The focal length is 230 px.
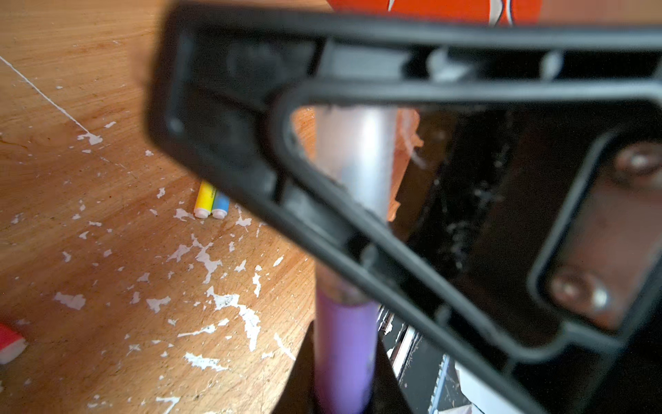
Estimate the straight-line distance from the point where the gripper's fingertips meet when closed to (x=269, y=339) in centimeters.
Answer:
17.9

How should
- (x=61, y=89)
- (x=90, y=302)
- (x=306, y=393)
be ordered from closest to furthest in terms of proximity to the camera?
(x=306, y=393), (x=90, y=302), (x=61, y=89)

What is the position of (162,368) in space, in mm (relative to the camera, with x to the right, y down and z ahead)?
(-144, 131, 192)

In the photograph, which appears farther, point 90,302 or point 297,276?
point 297,276

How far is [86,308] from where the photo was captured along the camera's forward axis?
18.4 centimetres

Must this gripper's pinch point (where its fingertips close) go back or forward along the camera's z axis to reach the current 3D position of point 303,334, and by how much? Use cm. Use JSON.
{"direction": "forward", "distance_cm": 16.0}

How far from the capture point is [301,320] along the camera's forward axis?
0.850 ft

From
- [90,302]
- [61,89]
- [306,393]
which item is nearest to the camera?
[306,393]

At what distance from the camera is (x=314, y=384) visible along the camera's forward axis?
66 mm

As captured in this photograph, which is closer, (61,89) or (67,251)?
(67,251)

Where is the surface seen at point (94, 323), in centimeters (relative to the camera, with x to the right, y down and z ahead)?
(-19.1, 9.2, 18.3)

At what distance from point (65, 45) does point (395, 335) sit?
495mm

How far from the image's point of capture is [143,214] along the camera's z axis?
22.4 cm

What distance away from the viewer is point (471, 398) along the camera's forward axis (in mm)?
330

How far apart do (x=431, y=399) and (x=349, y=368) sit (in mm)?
334

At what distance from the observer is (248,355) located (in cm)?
22.3

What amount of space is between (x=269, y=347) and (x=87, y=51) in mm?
357

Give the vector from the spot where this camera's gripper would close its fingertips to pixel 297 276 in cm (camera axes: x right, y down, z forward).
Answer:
(-4.6, 3.5, 18.2)

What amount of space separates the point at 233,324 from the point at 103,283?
0.363 ft

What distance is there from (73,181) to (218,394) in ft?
0.719

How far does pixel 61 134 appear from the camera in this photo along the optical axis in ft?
0.711

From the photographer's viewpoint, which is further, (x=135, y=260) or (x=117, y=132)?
(x=117, y=132)

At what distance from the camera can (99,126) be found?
0.234 meters

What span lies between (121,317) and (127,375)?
0.041 m

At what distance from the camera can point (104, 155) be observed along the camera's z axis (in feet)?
0.745

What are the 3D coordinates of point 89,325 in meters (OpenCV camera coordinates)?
(-0.193, 0.092, 0.181)

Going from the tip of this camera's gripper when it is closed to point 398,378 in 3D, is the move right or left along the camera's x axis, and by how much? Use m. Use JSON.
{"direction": "right", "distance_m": 0.078}
